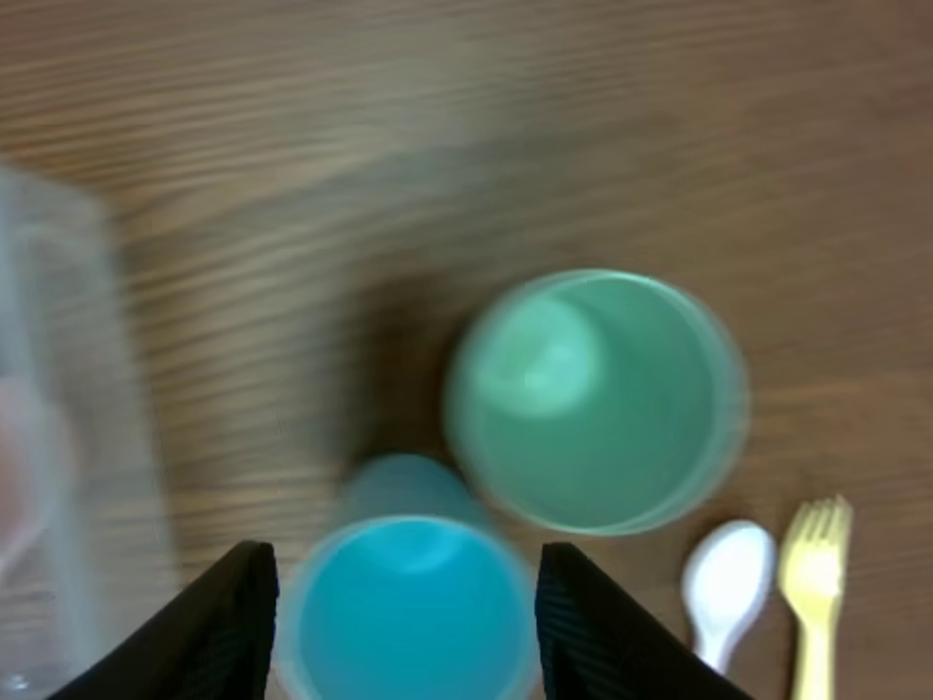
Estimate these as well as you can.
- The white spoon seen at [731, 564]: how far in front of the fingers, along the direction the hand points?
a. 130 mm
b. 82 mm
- a. 130 mm
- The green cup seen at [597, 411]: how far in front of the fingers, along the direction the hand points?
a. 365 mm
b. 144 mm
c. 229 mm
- b. 144 mm
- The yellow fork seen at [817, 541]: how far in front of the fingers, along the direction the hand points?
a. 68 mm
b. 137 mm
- b. 137 mm
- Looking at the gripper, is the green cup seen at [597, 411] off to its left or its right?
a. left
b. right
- b. right
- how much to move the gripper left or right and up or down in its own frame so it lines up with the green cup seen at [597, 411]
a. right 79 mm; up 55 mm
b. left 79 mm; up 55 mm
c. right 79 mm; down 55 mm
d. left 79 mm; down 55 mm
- c. right 79 mm; down 55 mm
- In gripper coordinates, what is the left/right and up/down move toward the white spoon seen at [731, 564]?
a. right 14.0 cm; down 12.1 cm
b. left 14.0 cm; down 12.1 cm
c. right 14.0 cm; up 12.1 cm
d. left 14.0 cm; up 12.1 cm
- a. right 14.0 cm; down 12.1 cm
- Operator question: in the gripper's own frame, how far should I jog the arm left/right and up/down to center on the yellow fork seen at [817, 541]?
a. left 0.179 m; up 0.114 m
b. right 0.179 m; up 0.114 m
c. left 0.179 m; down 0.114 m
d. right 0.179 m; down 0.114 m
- d. right 0.179 m; down 0.114 m
